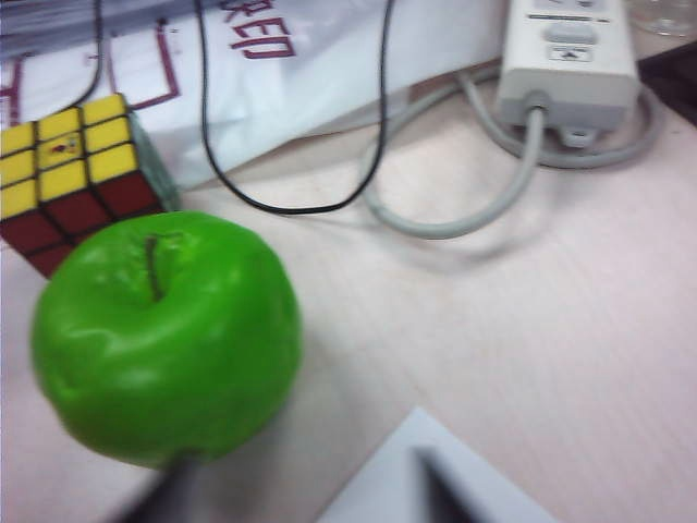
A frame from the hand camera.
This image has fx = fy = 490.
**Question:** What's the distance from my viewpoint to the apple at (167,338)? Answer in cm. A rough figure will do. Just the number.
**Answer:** 13

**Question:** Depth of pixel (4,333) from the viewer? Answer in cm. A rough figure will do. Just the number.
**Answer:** 22

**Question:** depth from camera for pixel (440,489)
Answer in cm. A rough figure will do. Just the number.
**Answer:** 16

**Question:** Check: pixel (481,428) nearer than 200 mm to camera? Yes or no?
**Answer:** Yes

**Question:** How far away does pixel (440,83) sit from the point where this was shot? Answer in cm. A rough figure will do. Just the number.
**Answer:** 28

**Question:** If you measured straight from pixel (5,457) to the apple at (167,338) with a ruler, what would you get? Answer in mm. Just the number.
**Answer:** 116

